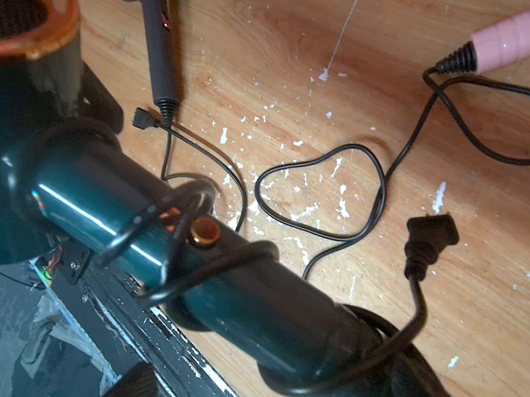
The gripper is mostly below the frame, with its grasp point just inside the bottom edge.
> Starting from the current fingertip position, how should the arm move in the gripper frame to reach the pink hair dryer located at 510,42? (in inches)
right 8 in, up 4 in, forward 8 in
